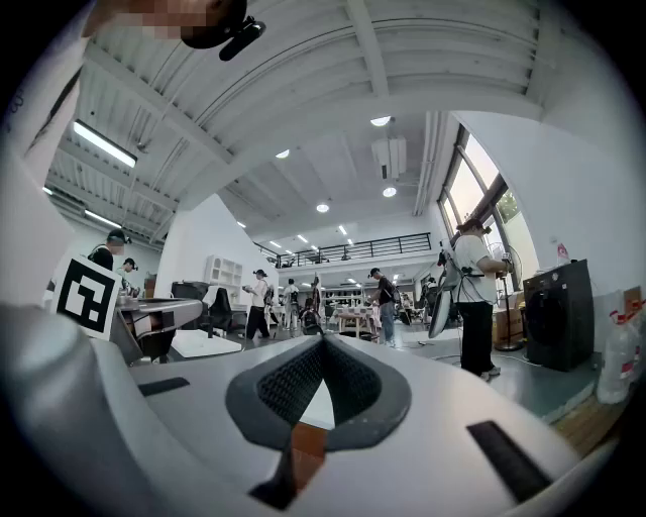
Relative to the camera, pixel (279, 218) sits at a depth of 7.92 m.
The range from the camera to pixel (244, 219) is 7.26 m.
Pixel (220, 210) appears at a camera distance of 3.60 m.
Relative to the camera, pixel (387, 293) sits at a depth of 2.52 m.
